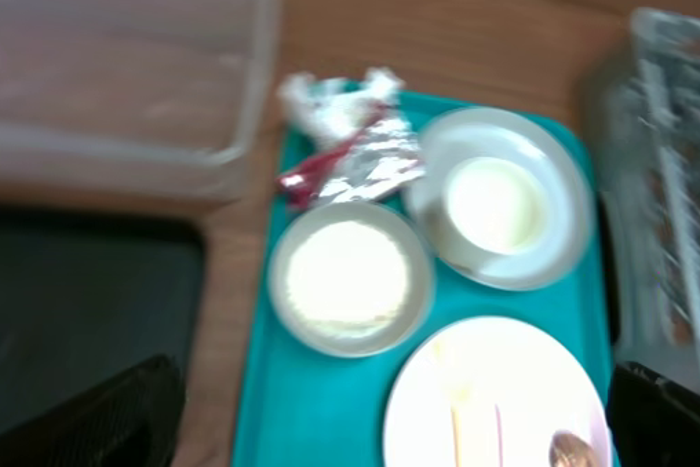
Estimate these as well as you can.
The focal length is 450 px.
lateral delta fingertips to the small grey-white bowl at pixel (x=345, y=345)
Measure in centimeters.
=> Looks like 4.0 centimeters to the left.
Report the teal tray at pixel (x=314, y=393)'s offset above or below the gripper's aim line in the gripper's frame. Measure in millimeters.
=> It's 199 millimeters down.
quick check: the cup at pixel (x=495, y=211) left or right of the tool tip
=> Should be right.
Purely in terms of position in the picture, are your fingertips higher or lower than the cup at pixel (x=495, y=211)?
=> The fingertips are lower in the picture.
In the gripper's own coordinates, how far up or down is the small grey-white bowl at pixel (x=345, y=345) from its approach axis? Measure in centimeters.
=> It's 17.0 centimeters down in the gripper's frame.
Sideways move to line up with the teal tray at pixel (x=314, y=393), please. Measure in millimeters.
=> Maybe 63 millimeters to the left.
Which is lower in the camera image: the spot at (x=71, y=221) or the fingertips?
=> In the camera image, the fingertips appear lower than the spot at (x=71, y=221).
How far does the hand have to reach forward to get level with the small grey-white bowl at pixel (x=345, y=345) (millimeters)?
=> Close to 201 millimeters.
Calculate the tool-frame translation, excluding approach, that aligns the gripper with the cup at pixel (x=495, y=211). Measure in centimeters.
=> Move the gripper 7.4 centimeters to the right and 7.0 centimeters down.
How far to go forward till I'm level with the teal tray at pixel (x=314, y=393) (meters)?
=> 0.180 meters forward.
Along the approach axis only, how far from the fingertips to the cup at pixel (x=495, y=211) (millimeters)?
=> I'd say 235 millimeters.
